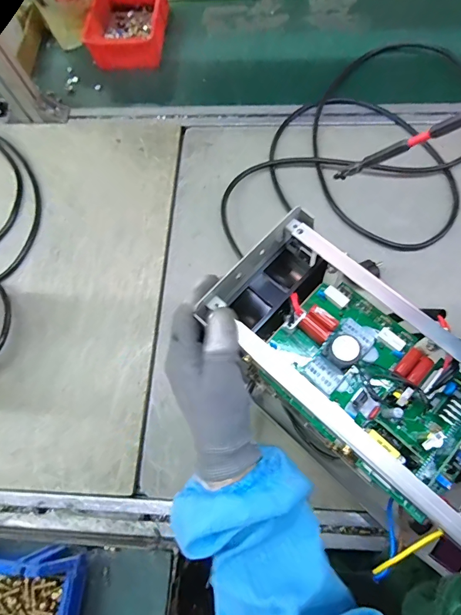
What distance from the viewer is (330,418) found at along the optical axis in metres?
0.26

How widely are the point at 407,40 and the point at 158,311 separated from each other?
657mm

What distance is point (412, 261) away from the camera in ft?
1.76

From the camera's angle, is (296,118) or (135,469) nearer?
(135,469)

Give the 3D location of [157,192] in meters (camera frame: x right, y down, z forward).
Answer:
(-0.120, -0.191, 0.632)

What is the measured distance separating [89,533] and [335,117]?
735 millimetres

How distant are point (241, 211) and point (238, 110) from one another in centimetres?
20.4

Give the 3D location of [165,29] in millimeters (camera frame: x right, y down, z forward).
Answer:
(-129, -564, 772)

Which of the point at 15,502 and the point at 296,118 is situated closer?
the point at 15,502

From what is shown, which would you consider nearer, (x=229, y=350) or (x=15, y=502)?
(x=229, y=350)

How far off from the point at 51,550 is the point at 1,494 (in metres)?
0.13

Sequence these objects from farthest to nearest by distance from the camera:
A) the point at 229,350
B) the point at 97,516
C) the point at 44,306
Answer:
1. the point at 44,306
2. the point at 97,516
3. the point at 229,350

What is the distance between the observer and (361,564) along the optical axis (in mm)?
463

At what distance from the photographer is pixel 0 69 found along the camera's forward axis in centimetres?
61.8

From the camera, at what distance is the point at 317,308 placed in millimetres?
313

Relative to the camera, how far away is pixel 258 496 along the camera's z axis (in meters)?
0.26

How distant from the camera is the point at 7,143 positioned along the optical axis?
68.6 centimetres

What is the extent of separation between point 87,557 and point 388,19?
101.4 centimetres

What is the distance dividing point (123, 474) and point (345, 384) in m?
0.33

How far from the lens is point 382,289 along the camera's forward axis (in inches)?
11.32

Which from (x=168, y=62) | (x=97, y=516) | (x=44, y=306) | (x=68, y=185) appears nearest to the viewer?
(x=97, y=516)

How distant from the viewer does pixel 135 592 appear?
42.2 centimetres

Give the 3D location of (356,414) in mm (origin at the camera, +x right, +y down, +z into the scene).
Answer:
(104, 88, 297)
